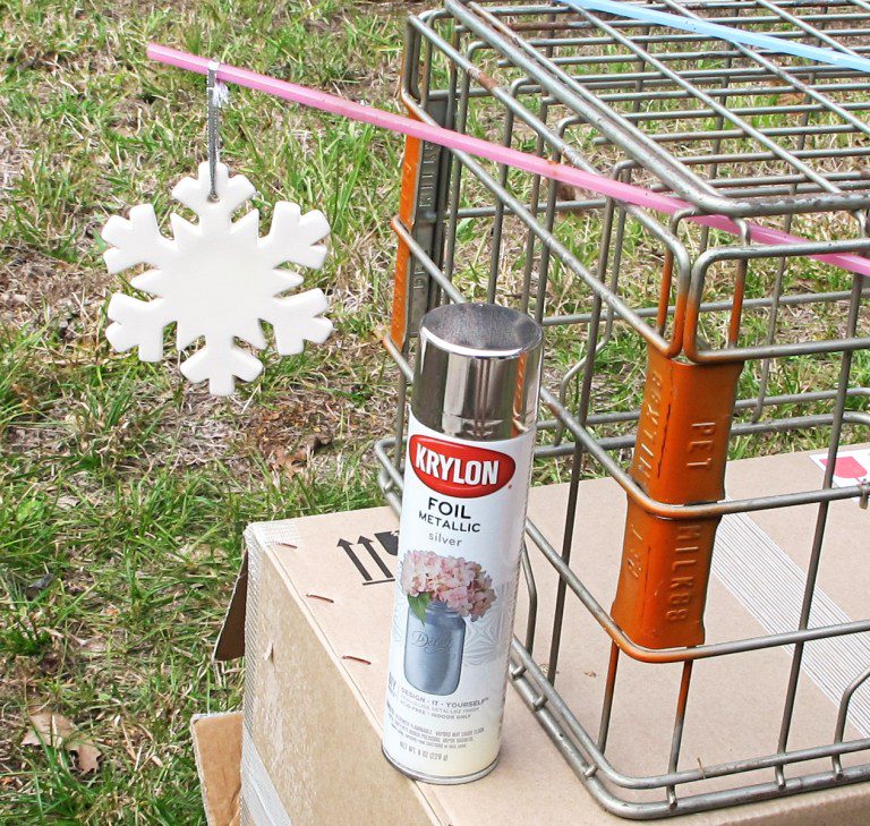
Prompt: Tell me how long the string hanger is, end to end.
Response: Based on the photo, the length of the string hanger is estimated at 2.5 inches.

Prompt: Estimate the distance from the camera to the krylon spray paint can located at (461, 538).
Response: The camera sees the krylon spray paint can located at (461, 538) at a depth of 35.9 inches.

Prompt: the depth at the silver spray can cap?
Response: From the lens, the silver spray can cap is about 34.6 inches away.

Prompt: Give me the width of the rusty orange metal bracket located at (674, 480), please.
Response: Width-wise, the rusty orange metal bracket located at (674, 480) comes in at 1.5 inches.

Prompt: Quick question, how long is the krylon spray paint can located at (461, 538)?
Response: The estimate for the length of the krylon spray paint can located at (461, 538) is 8.1 inches.

